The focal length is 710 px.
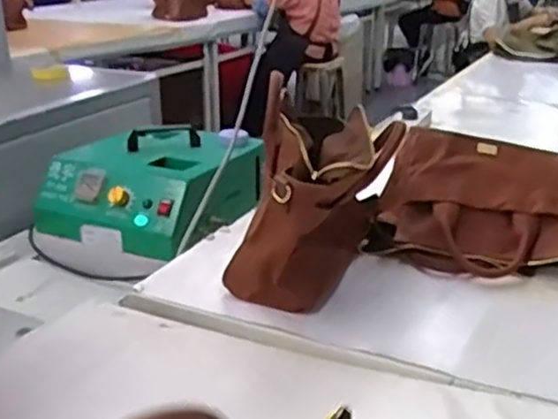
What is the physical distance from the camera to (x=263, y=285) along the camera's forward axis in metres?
0.799

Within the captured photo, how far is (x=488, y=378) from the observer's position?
706mm

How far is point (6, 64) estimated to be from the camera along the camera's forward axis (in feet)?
6.717

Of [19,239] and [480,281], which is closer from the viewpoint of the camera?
[480,281]

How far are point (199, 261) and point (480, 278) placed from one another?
14.98 inches

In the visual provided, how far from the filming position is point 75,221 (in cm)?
125.3

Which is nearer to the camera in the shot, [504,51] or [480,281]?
[480,281]

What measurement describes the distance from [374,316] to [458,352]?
4.25 inches

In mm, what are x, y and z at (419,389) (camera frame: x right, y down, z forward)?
(137, 175, 684)

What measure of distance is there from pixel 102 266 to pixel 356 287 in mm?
531

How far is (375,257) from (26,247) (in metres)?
0.696

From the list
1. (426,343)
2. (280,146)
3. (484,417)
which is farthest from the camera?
(280,146)

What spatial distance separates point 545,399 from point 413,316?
0.187 m

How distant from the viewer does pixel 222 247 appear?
3.328ft

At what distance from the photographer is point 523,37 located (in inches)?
108.31

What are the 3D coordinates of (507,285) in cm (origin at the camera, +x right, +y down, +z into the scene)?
(29.1, 9.6, 89.1)

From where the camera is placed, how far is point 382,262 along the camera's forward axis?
0.946m

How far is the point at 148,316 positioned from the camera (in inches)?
31.26

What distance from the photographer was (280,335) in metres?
0.758

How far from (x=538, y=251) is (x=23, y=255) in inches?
34.87

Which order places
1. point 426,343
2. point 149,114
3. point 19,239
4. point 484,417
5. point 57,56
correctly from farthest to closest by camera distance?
point 57,56
point 149,114
point 19,239
point 426,343
point 484,417

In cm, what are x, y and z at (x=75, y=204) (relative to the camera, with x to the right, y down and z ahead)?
(-35.4, -0.8, 124.9)

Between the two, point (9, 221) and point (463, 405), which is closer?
point (463, 405)
